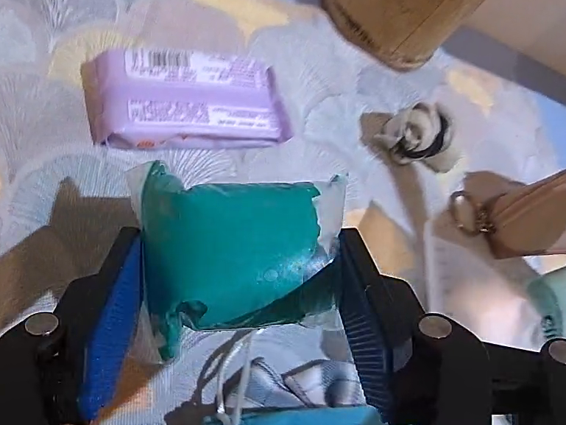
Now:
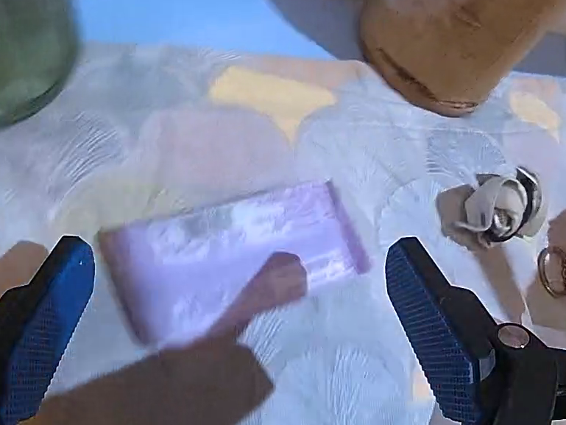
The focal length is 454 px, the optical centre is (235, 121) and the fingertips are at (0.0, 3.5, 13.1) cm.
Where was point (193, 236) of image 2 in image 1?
[157, 64]
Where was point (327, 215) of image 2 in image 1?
[262, 84]
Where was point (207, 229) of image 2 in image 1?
[168, 62]
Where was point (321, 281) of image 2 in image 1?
[248, 126]
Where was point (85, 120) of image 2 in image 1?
out of view
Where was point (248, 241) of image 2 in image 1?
[197, 80]
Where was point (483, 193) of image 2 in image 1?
[400, 115]
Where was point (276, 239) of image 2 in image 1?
[219, 85]
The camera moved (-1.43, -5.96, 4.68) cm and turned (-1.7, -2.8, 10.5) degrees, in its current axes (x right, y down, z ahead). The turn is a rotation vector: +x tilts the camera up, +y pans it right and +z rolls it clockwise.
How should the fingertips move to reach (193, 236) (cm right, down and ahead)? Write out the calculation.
Same point in image 1: (157, 64)
Lens distortion: small
Corrected for the turn = (157, 64) rotated by (1.7, 2.8, -10.5) degrees = (169, 64)
Shift in y = 64 - 236 = -172 px
Pixels from centre = 64 - 121 = -57 px
Depth = (focal length * move down - pixels from centre * move ahead) / shift = (454 * (-5.96) - (-57) * 4.68) / (-172) = (-2705.84 - (-266.76)) / (-172) = -2439.08 / (-172) = 14.2 cm
Right of the camera = (x - centre x) * depth / focal length = (193 - 235) * 14.2 / 454 = -1.3 cm
Down from the camera = (y - centre y) * depth / focal length = (236 - 121) * 14.2 / 454 = 3.6 cm
Offset = (right, down, depth) - fingertips = (-1.3, 3.6, 14.2) - (0.0, 3.5, 13.1) = (-1.3, 0.1, 1.1) cm
Would the fingertips close on that exact spot? maybe
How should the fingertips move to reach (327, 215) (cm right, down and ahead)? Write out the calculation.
Same point in image 1: (262, 84)
Lens distortion: small
Corrected for the turn = (262, 84) rotated by (1.7, 2.8, -10.5) degrees = (276, 64)
Shift in y = 64 - 215 = -151 px
Pixels from centre = 64 - 121 = -57 px
Depth = (focal length * move down - pixels from centre * move ahead) / shift = (454 * (-5.96) - (-57) * 4.68) / (-151) = (-2705.84 - (-266.76)) / (-151) = -2439.08 / (-151) = 16.2 cm
Right of the camera = (x - centre x) * depth / focal length = (327 - 235) * 16.2 / 454 = 3.3 cm
Down from the camera = (y - centre y) * depth / focal length = (215 - 121) * 16.2 / 454 = 3.4 cm
Offset = (right, down, depth) - fingertips = (3.3, 3.4, 16.2) - (0.0, 3.5, 13.1) = (3.3, -0.1, 3.1) cm
Would the fingertips close on that exact spot? no
